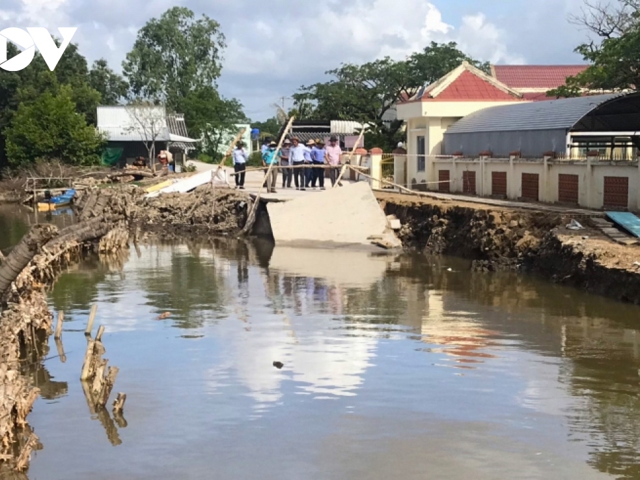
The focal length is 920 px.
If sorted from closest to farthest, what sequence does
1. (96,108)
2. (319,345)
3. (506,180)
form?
(319,345) < (506,180) < (96,108)

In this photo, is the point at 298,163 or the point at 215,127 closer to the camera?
the point at 298,163

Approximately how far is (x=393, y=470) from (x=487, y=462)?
3.13ft

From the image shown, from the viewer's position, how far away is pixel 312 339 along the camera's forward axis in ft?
46.3

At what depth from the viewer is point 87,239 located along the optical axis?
2187 cm

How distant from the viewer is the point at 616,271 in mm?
16469

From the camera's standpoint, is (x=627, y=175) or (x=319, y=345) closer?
(x=319, y=345)

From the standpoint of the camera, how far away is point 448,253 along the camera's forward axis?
23.4m

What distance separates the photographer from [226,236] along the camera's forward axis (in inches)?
1132

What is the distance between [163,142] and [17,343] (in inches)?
1630

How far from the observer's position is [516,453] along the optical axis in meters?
9.28

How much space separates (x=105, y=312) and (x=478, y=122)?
595 inches

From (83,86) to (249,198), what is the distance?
2861 cm

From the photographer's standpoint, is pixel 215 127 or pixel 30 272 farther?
pixel 215 127

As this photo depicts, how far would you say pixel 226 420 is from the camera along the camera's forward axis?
10241mm

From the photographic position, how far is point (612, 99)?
74.1ft

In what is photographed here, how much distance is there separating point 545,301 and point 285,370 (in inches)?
262

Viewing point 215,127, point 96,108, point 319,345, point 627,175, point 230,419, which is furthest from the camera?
point 215,127

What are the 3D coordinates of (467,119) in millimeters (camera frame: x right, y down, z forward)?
(4616, -3763, 28932)

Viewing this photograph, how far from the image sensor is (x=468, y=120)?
2881 centimetres

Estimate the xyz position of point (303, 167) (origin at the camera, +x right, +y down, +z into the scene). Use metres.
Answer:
(-0.51, -2.16, 27.65)

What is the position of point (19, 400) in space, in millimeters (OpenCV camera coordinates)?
(-3092, 1653, 9481)

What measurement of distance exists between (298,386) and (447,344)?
3.22 metres
